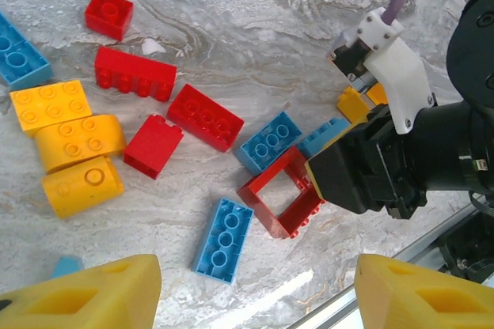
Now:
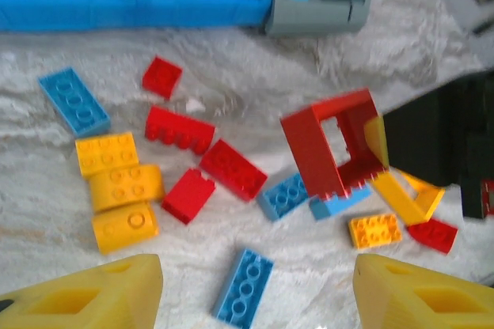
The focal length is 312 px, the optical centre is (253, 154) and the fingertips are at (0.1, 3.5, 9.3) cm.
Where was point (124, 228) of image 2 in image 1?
[82, 187]
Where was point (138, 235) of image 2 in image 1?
[99, 193]
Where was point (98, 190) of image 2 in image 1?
[47, 148]
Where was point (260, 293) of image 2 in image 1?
[240, 242]
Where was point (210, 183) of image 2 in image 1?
[176, 131]
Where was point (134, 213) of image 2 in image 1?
[91, 170]
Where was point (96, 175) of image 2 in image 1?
[41, 130]
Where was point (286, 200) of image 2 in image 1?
[266, 149]
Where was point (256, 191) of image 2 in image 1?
[232, 140]
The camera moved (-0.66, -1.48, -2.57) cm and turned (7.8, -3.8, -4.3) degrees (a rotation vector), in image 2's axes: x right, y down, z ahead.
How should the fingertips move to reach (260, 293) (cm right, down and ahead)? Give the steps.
Match in image 1: (240, 242)
Lens distortion: small
With the camera's turn undone = (240, 242) rotated by (-7.8, 3.8, 4.3) degrees = (252, 289)
Disparity in x = 252 - 260 = -8 px, too small to triangulate
Depth by eye ≈ 27.4 cm
Right of the camera = (x - centre x) * depth / focal length = (260 - 253) * 27.4 / 312 = 0.6 cm
Down from the camera = (y - centre y) * depth / focal length = (293 - 154) * 27.4 / 312 = 12.2 cm
From the fingertips = (right, down, depth) - fingertips = (0.6, 12.2, 27.4) - (0.1, 3.5, 9.3) = (0.5, 8.7, 18.1) cm
If I closed now, would that point be between the fingertips? no
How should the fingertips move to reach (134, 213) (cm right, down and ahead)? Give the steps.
Match in image 1: (91, 170)
Lens distortion: small
With the camera's turn undone = (91, 170) rotated by (-7.8, 3.8, 4.3) degrees = (112, 201)
Disparity in x = 112 - 134 = -22 px
Pixels from centre = 112 - 253 = -141 px
Depth = (focal length * move right - pixels from centre * move ahead) / disparity = (312 * (-0.66) - (-141) * (-2.57)) / (-22) = (-205.92 - 362.37) / (-22) = -568.29 / (-22) = 25.8 cm
Right of the camera = (x - centre x) * depth / focal length = (134 - 253) * 25.8 / 312 = -9.8 cm
Down from the camera = (y - centre y) * depth / focal length = (213 - 154) * 25.8 / 312 = 4.9 cm
From the fingertips = (right, down, depth) - fingertips = (-9.8, 4.9, 25.8) - (0.1, 3.5, 9.3) = (-9.9, 1.4, 16.5) cm
If I closed now, would that point be between the fingertips? no
